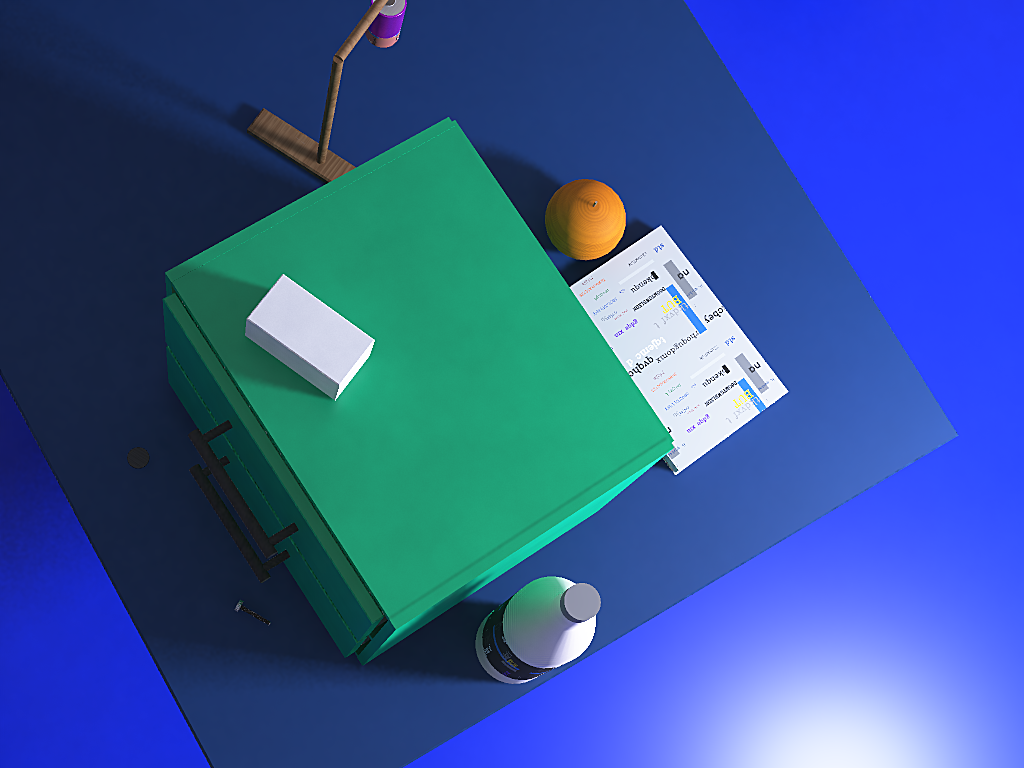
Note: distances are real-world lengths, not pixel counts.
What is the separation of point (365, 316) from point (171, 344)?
195 millimetres

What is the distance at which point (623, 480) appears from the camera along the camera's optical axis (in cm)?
135.3

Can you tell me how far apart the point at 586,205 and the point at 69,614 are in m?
0.944

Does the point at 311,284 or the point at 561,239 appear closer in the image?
the point at 311,284

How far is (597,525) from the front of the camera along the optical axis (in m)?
1.631

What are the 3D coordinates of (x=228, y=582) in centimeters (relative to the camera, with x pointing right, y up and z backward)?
(-27.1, -19.0, -155.0)

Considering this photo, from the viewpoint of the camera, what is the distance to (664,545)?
1.639m

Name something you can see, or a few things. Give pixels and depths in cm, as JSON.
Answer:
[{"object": "bottle", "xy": [538, 629], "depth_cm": 136.9}, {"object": "block", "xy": [308, 337], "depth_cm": 128.8}]

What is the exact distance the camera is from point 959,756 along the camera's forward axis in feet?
7.511

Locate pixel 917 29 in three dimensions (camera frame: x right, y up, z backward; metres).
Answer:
(0.650, 0.568, -2.600)

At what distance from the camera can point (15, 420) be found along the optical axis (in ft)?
7.135

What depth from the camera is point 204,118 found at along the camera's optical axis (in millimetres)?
1671

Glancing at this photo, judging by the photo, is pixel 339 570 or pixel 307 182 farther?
pixel 307 182

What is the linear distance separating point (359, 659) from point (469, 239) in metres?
0.432

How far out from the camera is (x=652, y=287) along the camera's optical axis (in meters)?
1.693

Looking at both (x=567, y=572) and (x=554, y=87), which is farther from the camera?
(x=554, y=87)

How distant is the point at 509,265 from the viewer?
138.6cm

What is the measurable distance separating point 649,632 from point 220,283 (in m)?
1.103
